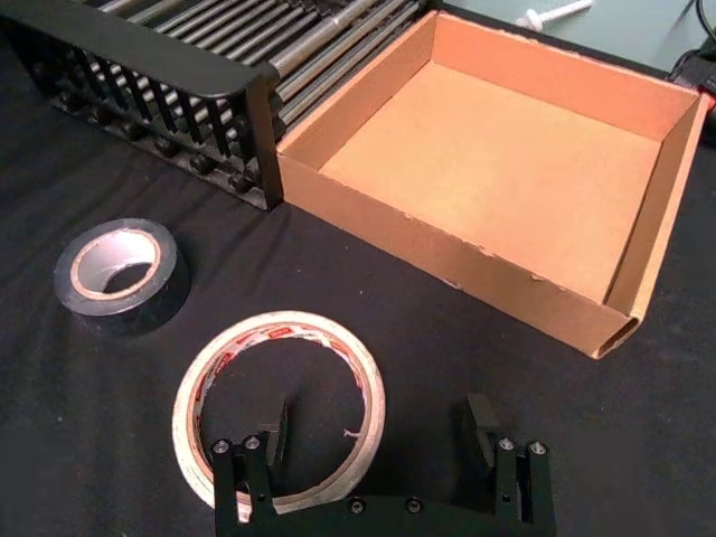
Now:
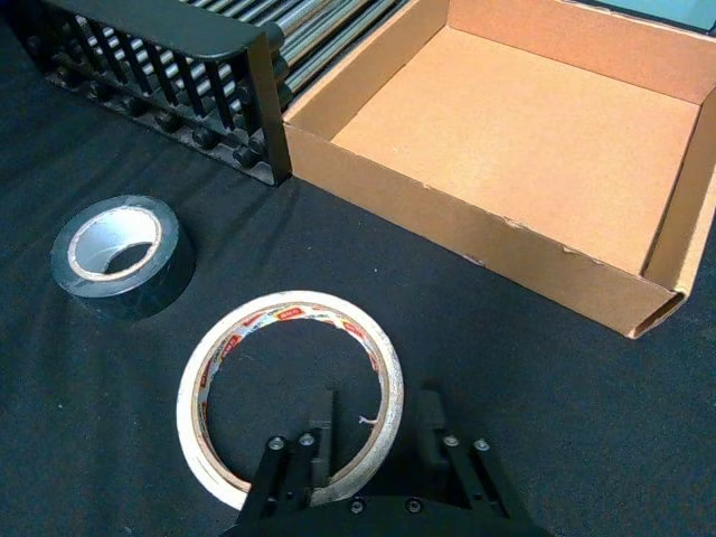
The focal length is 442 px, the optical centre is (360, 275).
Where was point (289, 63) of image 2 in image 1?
[283, 98]
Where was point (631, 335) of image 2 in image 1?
[595, 355]
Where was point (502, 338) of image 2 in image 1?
[477, 357]
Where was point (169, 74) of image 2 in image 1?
[168, 101]
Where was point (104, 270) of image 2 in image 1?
[105, 289]
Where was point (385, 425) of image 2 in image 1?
[367, 438]
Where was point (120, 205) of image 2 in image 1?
[121, 227]
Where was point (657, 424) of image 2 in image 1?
[616, 438]
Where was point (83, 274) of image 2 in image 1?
[85, 293]
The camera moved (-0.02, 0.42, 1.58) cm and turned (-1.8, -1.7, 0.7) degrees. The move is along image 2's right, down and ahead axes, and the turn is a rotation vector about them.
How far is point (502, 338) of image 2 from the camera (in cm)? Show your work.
Same point in image 1: (477, 357)
Lens distortion: small
Without the rotation = (477, 357) rotated by (1.8, 1.7, -0.7) degrees = (491, 342)
Disparity in x = 491 - 502 = -11 px
Pixels from centre = 491 - 360 = 131 px
Depth = (focal length * move right - pixels from centre * move ahead) / disparity = (442 * (-0.02) - 131 * 1.58) / (-11) = (-8.84 - 206.98) / (-11) = -215.82 / (-11) = 19.6 cm
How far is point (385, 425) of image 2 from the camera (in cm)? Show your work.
Same point in image 1: (367, 438)
Lens distortion: small
Without the rotation = (367, 438) rotated by (1.8, 1.7, -0.7) degrees = (382, 422)
Disparity in x = 382 - 385 = -3 px, too small to triangulate
Depth ~ 17.6 cm
